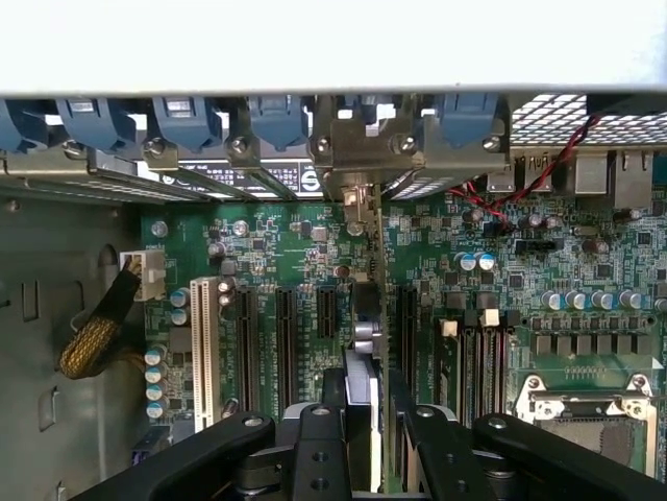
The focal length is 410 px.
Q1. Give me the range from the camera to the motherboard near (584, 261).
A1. 21.0 cm

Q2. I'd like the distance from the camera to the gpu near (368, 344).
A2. 14.8 cm

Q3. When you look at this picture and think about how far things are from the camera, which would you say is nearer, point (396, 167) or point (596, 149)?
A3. point (396, 167)

